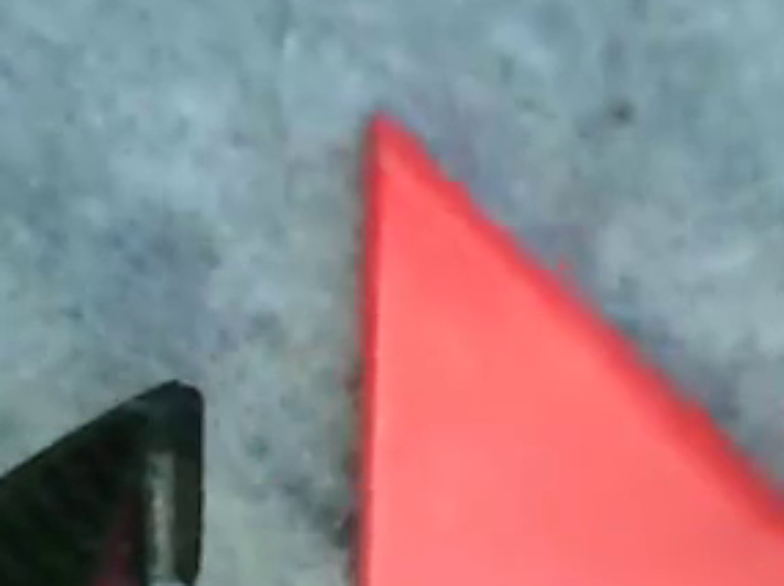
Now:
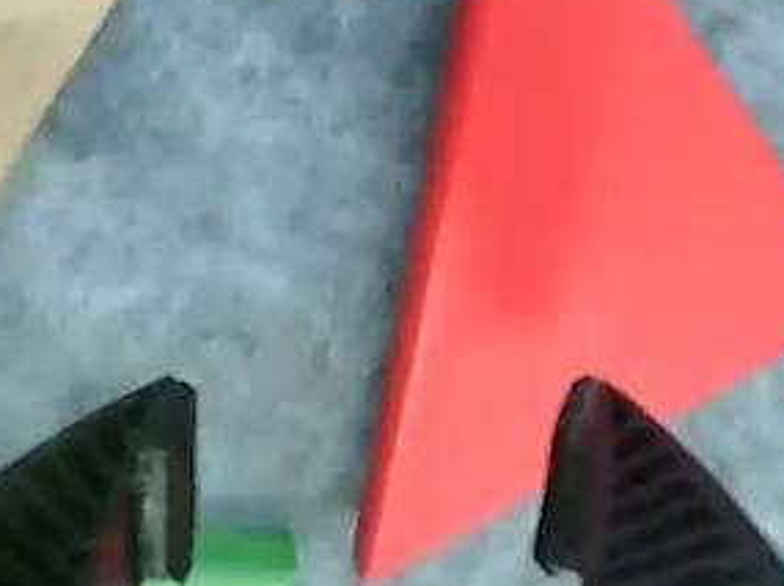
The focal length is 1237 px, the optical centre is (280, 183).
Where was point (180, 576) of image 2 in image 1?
on the gripper
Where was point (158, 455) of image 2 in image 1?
on the gripper
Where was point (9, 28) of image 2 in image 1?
out of view
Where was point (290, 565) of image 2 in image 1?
out of view
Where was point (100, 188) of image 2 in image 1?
out of view
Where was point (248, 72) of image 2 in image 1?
out of view
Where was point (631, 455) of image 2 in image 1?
on the gripper
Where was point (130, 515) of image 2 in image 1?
on the gripper
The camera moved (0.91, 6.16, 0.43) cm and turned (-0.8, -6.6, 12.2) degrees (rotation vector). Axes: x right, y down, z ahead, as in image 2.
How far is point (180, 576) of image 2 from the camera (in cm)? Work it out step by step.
Match in image 1: it moves with the camera, so can't triangulate
Estimated depth ≈ 11.9 cm
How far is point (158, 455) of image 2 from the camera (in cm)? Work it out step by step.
Match in image 1: it moves with the camera, so can't triangulate
Estimated depth ≈ 11.2 cm
